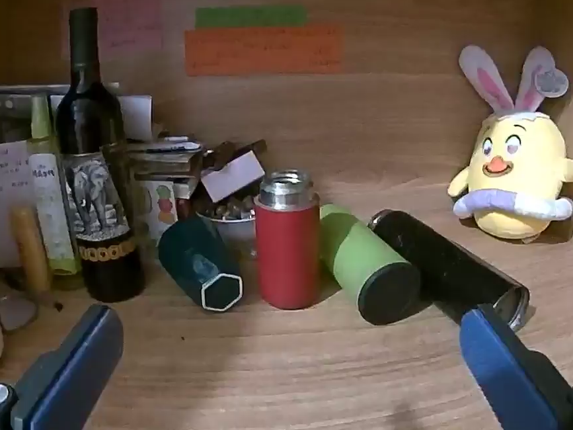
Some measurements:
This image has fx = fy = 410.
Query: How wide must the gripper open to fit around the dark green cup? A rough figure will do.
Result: 6cm
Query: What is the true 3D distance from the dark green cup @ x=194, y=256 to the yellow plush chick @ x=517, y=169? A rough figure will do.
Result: 41cm
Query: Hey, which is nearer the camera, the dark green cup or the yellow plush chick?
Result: the dark green cup
